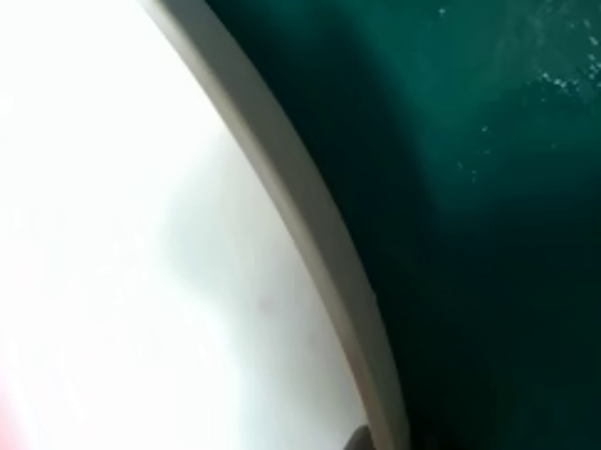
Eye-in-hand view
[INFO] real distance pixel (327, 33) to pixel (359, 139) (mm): 12
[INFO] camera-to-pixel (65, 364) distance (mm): 115
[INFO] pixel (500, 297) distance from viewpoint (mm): 86
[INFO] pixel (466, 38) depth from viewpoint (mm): 77
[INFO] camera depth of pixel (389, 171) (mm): 86
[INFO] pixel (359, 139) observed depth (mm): 87
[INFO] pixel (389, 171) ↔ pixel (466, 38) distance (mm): 17
